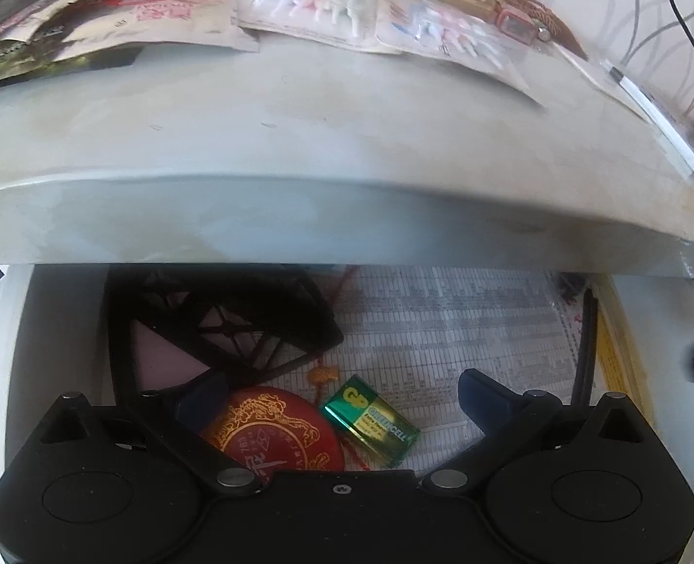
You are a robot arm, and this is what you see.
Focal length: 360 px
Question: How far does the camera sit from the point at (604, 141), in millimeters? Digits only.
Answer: 128

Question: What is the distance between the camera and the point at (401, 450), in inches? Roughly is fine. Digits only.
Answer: 6

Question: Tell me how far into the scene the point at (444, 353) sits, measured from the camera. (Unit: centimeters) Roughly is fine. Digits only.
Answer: 20

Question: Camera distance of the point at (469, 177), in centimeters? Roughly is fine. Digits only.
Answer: 8

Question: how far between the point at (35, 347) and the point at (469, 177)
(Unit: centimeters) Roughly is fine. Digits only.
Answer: 14

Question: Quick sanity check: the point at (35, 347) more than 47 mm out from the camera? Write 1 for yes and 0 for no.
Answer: 1

